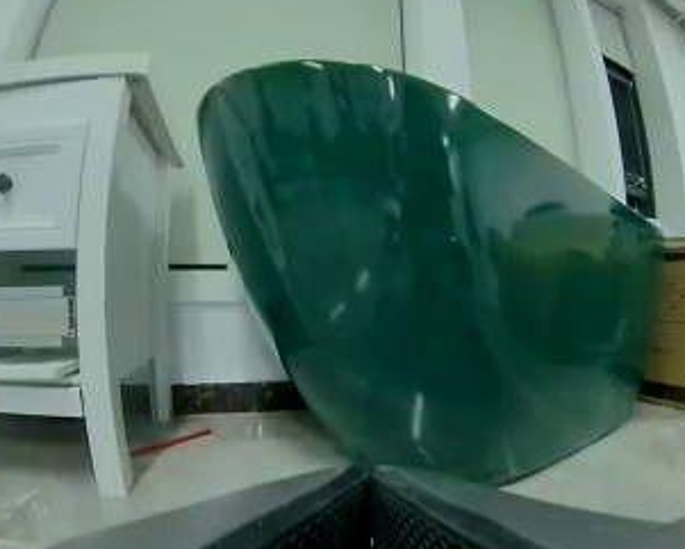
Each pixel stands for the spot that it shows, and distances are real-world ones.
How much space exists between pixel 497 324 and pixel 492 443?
0.21 meters

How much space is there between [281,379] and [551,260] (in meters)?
0.81

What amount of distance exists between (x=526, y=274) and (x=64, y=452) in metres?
1.03

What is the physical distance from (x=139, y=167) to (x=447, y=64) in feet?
4.07

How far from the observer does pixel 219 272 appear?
1.01m

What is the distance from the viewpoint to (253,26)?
4.196 ft

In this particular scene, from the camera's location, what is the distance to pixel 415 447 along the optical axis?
1.741ft

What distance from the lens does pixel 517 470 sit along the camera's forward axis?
0.52 metres

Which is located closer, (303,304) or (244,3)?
(303,304)

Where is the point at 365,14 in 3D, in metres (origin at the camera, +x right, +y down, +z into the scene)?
(0.088, -1.215, 1.416)

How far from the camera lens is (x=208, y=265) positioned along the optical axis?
1141mm

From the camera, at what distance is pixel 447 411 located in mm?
504

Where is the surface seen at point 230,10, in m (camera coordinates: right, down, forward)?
(-0.485, -1.126, 1.263)

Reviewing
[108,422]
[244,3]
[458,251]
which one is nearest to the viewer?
[458,251]

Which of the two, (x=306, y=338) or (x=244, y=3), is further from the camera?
(x=244, y=3)

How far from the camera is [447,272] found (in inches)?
17.91

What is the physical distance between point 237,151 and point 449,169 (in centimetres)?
31.4

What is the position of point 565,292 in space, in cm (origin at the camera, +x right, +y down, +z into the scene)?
(38.0, 2.7, 52.0)

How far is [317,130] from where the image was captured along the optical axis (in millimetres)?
436

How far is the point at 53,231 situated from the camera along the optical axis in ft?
1.64

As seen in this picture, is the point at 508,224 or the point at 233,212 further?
the point at 233,212

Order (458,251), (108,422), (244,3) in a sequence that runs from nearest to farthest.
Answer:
(458,251), (108,422), (244,3)

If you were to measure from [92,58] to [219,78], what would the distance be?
2.627 ft
